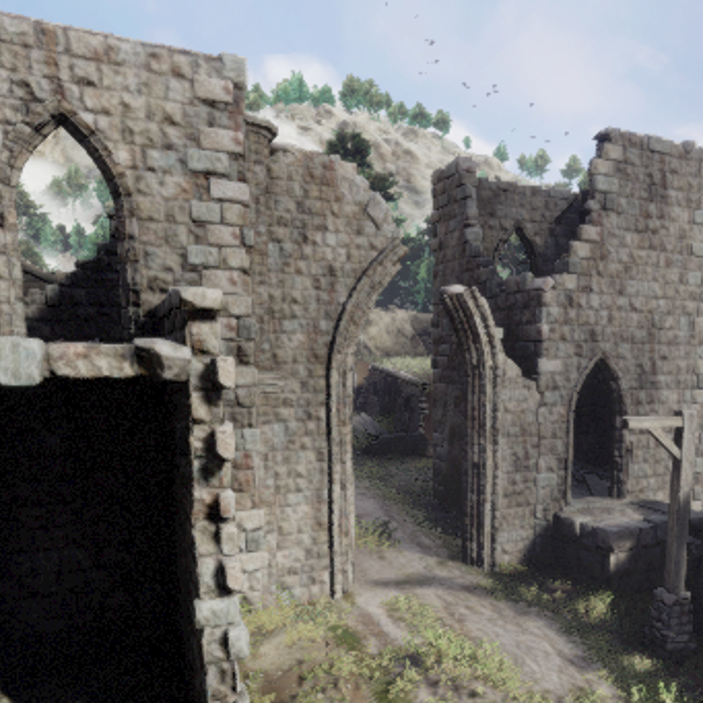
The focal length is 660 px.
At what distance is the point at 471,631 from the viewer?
1237 cm

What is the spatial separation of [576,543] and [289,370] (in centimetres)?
807

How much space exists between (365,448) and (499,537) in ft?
38.8

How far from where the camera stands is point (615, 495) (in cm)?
1710

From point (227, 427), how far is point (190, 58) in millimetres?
7903

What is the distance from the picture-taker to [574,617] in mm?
12891

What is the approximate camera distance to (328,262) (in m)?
14.4

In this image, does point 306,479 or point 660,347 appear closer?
point 306,479

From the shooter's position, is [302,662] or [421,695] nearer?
[421,695]

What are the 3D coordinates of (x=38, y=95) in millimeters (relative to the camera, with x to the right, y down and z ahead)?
(-4917, -3988, 12468)

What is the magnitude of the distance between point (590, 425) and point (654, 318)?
5.74 metres

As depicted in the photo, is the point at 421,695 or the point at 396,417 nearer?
the point at 421,695

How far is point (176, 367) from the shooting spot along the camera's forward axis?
8178 mm

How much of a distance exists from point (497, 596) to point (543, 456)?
4.05 metres

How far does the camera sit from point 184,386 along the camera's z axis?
28.5ft

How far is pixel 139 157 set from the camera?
42.3 feet

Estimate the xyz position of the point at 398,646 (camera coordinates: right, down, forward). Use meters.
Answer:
(0.89, 5.54, 11.71)

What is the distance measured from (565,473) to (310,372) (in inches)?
286

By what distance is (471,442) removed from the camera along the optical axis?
1575 centimetres

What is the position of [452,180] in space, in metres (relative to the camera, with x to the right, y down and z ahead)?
(3.19, -5.03, 20.69)

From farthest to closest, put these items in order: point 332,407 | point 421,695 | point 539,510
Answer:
point 539,510 > point 332,407 > point 421,695

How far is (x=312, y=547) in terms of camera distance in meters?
14.1

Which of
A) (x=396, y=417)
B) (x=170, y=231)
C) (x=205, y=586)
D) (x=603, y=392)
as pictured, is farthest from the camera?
(x=396, y=417)
